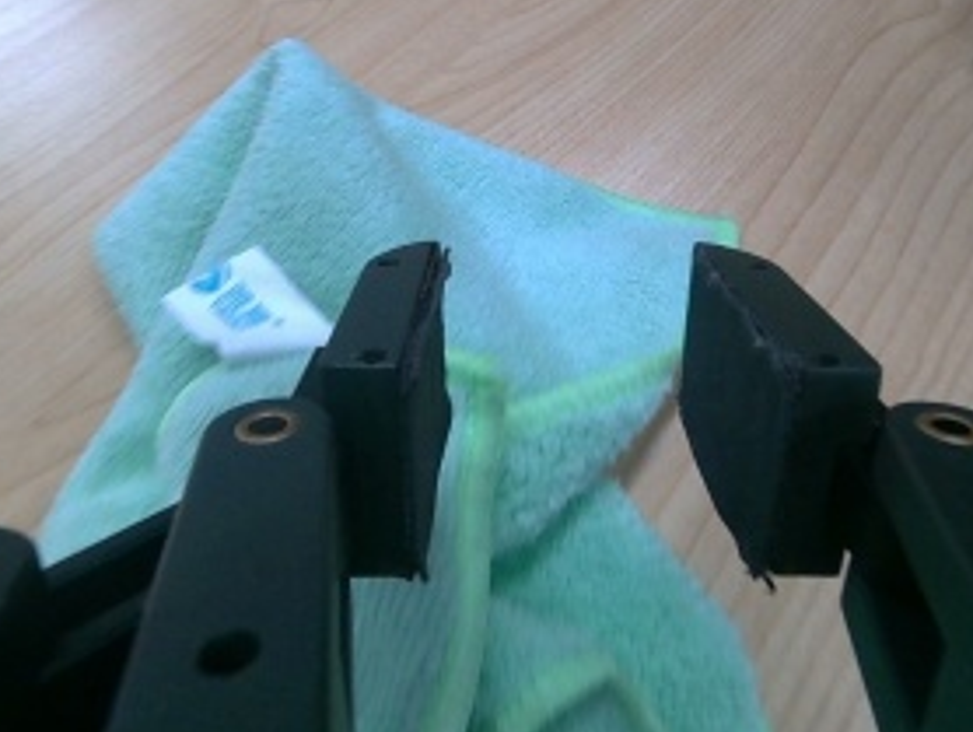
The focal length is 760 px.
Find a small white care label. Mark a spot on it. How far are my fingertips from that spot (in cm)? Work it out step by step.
Where the fingertips would meet: pixel (551, 286), depth: about 10.8 cm
Small white care label: pixel (243, 309), depth: about 17.2 cm
Forward = object depth - fingertip depth = 17.2 - 10.8 = 6.4 cm
Right of the fingertips: about -6.7 cm
Down from the fingertips: about 0.3 cm
Total distance = sqrt(forward^2 + right^2 + down^2) = sqrt(6.4^2 + (-6.7)^2 + 0.3^2) = 9.3 cm
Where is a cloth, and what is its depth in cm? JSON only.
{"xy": [561, 639], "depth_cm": 15.2}
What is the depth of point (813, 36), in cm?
25.5
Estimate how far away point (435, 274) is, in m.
0.103
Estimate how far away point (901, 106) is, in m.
0.243
